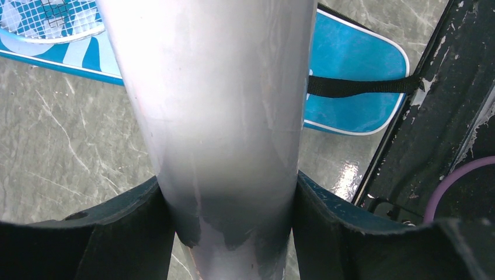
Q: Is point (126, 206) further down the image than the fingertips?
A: yes
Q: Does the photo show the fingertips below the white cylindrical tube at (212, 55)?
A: yes
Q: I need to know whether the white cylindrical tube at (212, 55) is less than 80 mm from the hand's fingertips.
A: no
